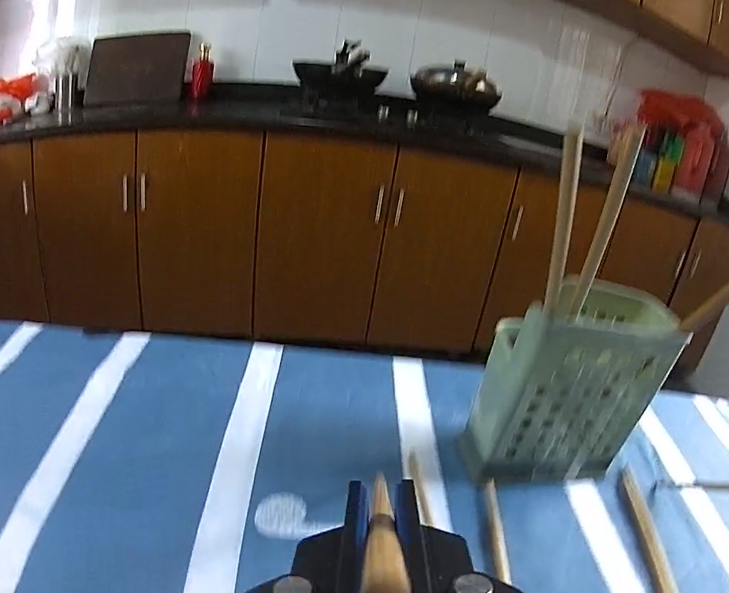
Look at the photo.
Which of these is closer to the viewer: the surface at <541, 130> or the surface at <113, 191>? the surface at <113, 191>
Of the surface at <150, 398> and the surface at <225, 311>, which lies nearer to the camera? the surface at <150, 398>
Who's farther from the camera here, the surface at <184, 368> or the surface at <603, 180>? the surface at <603, 180>
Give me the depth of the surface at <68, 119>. 128 cm
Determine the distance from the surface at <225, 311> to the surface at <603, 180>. 132 cm
